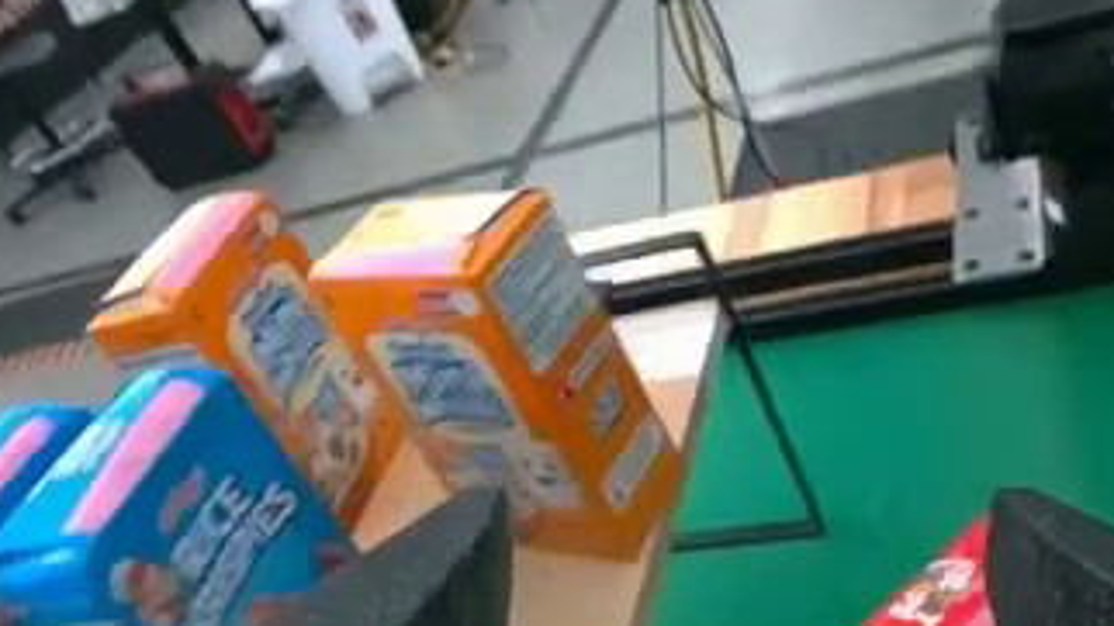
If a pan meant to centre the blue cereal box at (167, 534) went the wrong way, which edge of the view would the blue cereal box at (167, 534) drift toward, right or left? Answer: Left.
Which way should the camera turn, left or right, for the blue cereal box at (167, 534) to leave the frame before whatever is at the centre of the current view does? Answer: Right.
